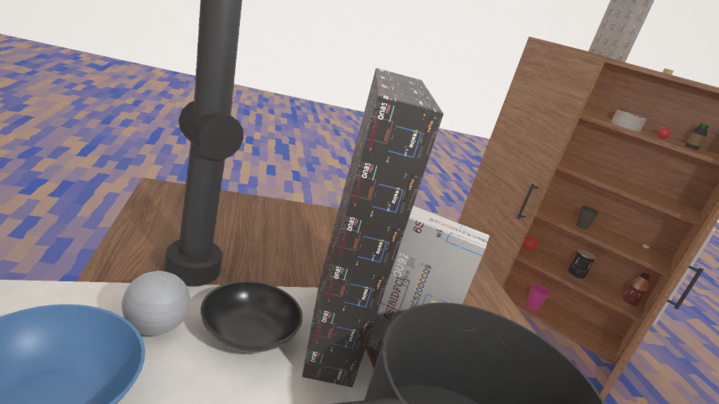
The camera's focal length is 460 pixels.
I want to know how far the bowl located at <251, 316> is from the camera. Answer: about 55.2 centimetres
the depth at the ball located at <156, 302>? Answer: about 46.0 centimetres
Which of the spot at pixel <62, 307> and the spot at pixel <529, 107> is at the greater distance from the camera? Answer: the spot at pixel <529, 107>
